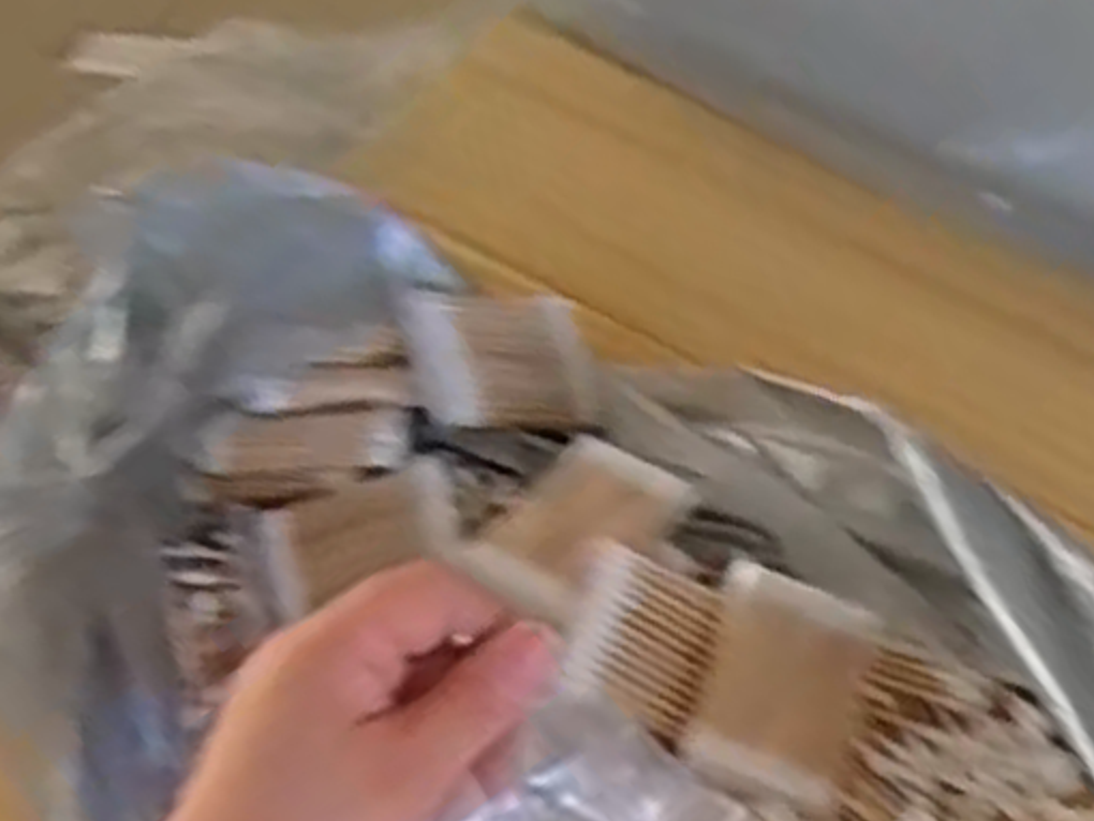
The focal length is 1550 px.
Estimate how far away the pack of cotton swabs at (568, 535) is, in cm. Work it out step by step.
Opposite edges: (495, 603), (648, 464)
Actual size ≈ 7.4 cm
Size in pixels = √((648 - 495)² + (603 - 464)²) = 207 px
Distance from the camera = focal length · actual size / size in pixels = 1550 · 7.4 / 207 = 55.4 cm
